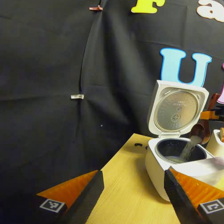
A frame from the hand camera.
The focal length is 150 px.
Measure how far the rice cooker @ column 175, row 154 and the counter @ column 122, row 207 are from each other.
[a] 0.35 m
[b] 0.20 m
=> [a] 0.35 m
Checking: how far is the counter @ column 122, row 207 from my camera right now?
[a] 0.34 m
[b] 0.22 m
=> [a] 0.34 m
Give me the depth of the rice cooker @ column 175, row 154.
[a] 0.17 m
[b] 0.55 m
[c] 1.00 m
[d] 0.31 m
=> [b] 0.55 m
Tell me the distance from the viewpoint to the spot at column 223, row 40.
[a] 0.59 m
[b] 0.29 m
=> [a] 0.59 m
